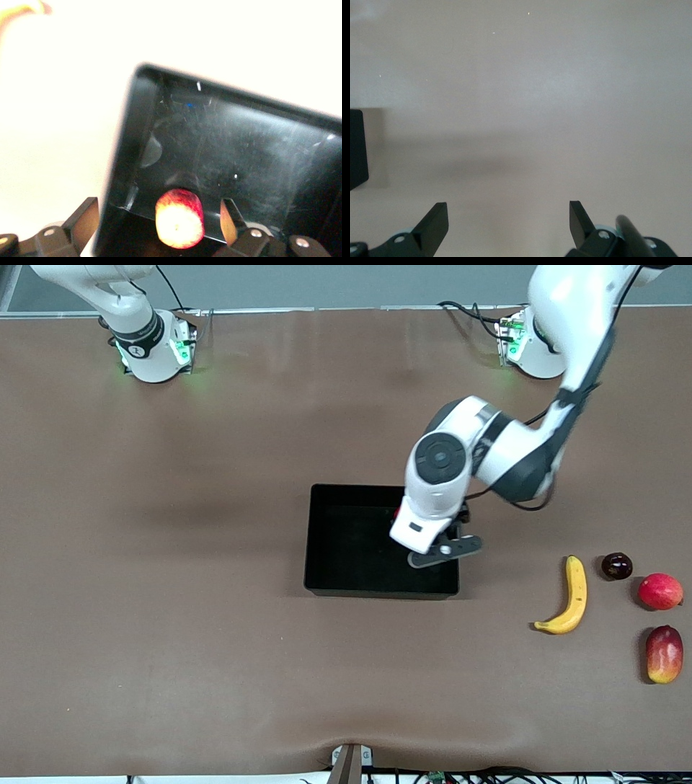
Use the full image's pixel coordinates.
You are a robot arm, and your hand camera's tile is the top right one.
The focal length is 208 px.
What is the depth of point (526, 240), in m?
0.658
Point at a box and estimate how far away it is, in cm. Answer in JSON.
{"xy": [356, 150], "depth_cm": 58.8}
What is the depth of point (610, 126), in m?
0.620
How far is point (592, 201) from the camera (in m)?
0.644
